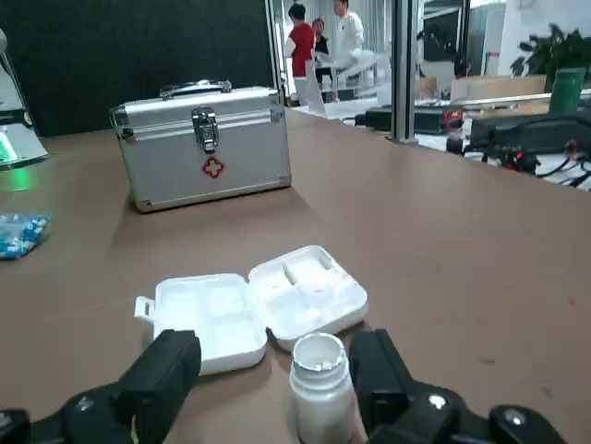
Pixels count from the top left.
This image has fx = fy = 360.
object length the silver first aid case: 0.24 meters
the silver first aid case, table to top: 0.15 meters
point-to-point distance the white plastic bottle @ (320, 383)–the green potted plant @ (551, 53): 3.84 meters
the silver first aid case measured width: 0.16 meters
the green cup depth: 0.78 meters
